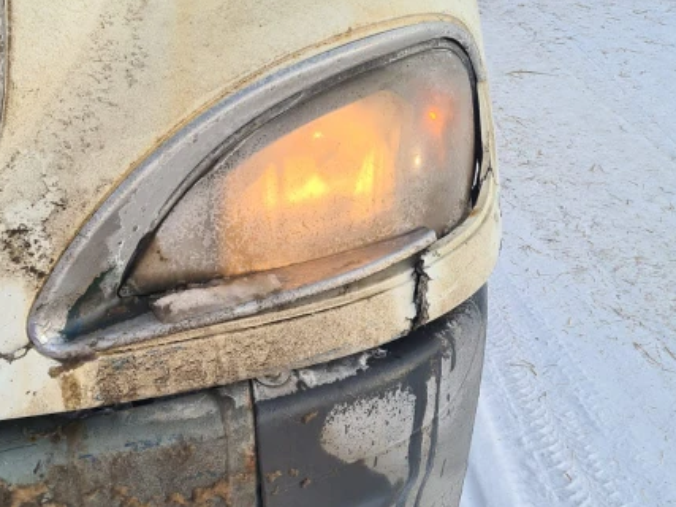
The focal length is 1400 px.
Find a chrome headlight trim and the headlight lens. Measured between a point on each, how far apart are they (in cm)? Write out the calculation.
Chrome headlight trim: at (171, 171), depth ≈ 162.8 cm
Headlight lens: at (328, 178), depth ≈ 166.6 cm
Offset in the image plane ≈ 18.5 cm
Depth offset = 166.6 - 162.8 = 3.8 cm
Total distance = sqrt(offset in the image plane^2 + depth offset^2) = sqrt(18.5^2 + 3.8^2) = 18.9 cm
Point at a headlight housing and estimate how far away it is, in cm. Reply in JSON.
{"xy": [279, 197], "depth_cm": 165.5}
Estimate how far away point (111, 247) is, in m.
1.63
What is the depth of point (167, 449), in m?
1.64
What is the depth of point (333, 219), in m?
1.67
